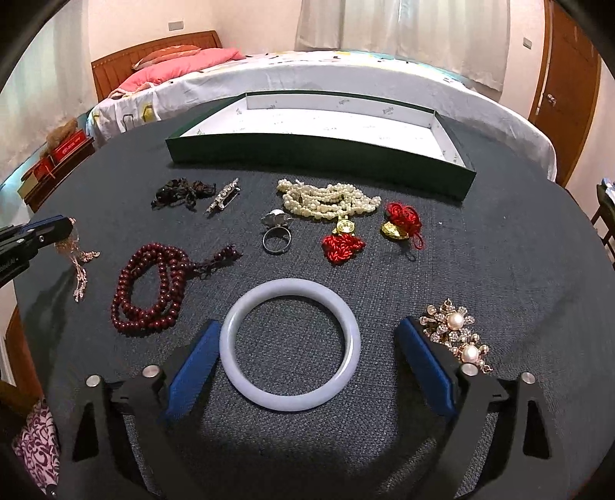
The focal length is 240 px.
Estimate the distance from the camera to the surface at (270, 236). Answer in metres. Digits only.
0.158

For the surface at (268, 352) and the surface at (160, 258), which is farther from the camera?
surface at (160, 258)

depth check: the surface at (174, 153) vs the surface at (356, 340), which is farther
surface at (174, 153)

Please give distance of the surface at (270, 236) from the surface at (160, 258). Answer in metres. Digits only.
0.080

How far is the surface at (221, 360) from the surface at (282, 420), in metres? Digits only.
0.041

